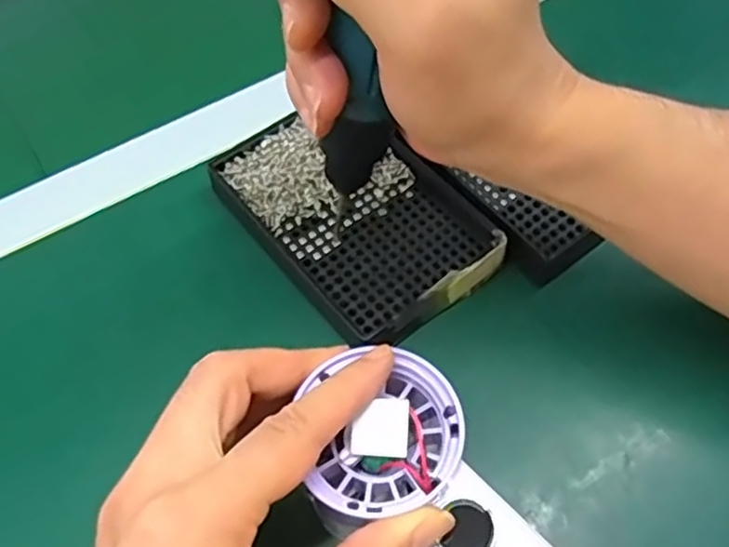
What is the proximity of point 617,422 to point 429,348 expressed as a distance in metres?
0.090

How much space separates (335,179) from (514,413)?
0.132m

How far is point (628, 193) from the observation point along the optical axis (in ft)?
0.772

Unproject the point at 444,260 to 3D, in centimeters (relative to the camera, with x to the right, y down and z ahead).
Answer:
(3.9, -0.6, 32.9)

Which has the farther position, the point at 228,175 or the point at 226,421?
the point at 228,175

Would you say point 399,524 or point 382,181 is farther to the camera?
point 382,181

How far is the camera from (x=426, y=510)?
0.223m

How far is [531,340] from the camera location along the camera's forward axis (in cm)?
32.7

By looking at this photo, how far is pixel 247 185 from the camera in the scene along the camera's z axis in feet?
1.148

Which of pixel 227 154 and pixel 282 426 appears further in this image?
pixel 227 154

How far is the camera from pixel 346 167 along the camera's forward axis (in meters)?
0.285

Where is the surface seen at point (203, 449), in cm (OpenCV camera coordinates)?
(-5.2, 5.7, 21.7)

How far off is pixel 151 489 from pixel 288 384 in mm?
61

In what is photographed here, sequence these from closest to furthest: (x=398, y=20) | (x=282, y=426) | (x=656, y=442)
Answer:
(x=398, y=20) → (x=282, y=426) → (x=656, y=442)

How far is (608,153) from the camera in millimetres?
230

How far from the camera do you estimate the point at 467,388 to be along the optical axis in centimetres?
30.8

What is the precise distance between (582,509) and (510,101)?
17.1 centimetres

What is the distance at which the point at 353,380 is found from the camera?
9.13 inches

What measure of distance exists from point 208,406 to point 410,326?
0.116 metres

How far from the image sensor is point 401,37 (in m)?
0.192

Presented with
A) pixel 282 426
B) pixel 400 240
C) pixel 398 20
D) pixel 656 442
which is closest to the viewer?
pixel 398 20

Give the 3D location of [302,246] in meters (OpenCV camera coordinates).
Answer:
(-0.031, -0.014, 0.336)

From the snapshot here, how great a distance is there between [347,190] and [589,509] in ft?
0.553
